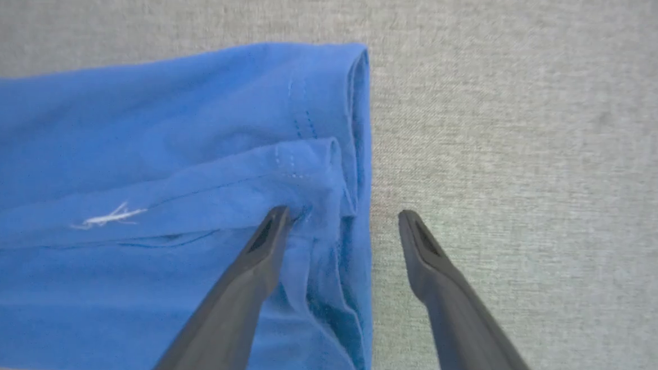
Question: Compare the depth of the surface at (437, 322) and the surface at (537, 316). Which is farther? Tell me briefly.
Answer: Probably the surface at (537, 316).

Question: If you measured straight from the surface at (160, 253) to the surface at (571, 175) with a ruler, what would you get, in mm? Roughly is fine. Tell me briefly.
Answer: approx 170 mm

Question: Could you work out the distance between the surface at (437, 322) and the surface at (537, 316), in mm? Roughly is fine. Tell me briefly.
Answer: 72 mm

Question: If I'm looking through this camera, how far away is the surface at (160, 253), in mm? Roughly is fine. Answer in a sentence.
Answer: The depth is 115 mm.

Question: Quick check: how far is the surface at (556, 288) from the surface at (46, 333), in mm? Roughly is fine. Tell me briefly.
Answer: About 227 mm, straight-line.

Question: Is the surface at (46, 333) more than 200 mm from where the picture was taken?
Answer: No.

